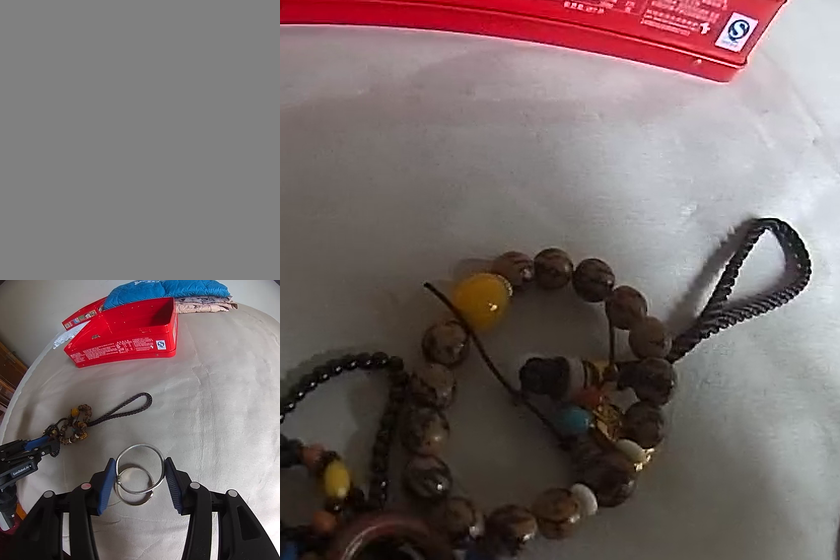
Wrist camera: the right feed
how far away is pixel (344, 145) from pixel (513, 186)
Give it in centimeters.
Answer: 5.2
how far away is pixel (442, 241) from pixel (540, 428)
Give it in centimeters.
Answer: 5.7
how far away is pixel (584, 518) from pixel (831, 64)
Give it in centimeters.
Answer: 36.0
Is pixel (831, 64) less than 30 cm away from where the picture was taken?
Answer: no
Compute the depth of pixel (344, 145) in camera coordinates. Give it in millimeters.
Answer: 175
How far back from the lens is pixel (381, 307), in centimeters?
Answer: 15.0
